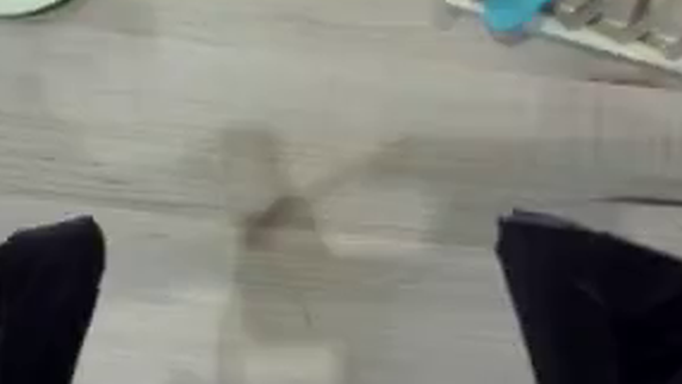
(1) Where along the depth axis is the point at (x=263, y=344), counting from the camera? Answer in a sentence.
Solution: It's about 44.9 centimetres away.
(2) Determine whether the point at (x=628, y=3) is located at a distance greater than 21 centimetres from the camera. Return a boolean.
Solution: True
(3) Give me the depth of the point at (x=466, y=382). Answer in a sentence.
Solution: The depth is 45.1 centimetres.
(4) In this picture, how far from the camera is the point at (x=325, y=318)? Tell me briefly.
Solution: About 45.0 centimetres.
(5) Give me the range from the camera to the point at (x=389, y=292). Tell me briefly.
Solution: Roughly 45.1 centimetres.
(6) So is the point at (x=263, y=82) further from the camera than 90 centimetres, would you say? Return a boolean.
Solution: False
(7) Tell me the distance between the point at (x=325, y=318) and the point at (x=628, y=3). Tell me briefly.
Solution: Straight line: 22.5 centimetres.
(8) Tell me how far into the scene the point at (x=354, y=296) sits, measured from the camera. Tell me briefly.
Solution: Approximately 45.0 centimetres.
